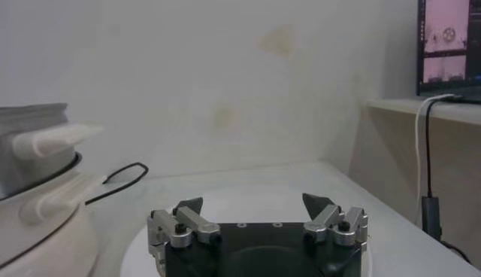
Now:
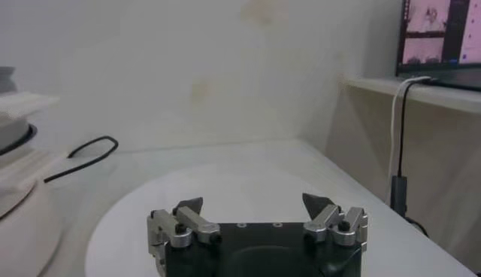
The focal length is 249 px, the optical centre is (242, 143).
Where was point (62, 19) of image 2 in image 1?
[103, 61]
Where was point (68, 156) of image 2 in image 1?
[103, 182]
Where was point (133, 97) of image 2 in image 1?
[162, 126]
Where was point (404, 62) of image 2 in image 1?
[425, 81]
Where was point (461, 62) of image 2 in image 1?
out of view
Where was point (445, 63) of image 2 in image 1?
[469, 80]
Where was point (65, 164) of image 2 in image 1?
[101, 189]
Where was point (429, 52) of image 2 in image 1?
[451, 70]
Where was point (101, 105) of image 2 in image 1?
[133, 133]
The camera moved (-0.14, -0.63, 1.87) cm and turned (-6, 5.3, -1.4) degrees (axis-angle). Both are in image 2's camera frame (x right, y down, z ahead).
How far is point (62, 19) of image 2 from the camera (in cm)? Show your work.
Match in image 1: (103, 61)
Lens distortion: small
With the camera's turn undone = (103, 61) rotated by (6, -5.3, 1.4) degrees = (67, 21)
Disparity in x = 67 - 62 = 5 px, too small to triangulate
Depth by eye: about 50.5 cm
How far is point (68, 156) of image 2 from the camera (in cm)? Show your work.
Match in image 1: (103, 182)
Lens distortion: small
With the camera's turn undone = (103, 182) rotated by (6, -5.3, 1.4) degrees = (72, 153)
Disparity in x = 72 - 68 = 4 px, too small to triangulate
Depth by eye: about 58.9 cm
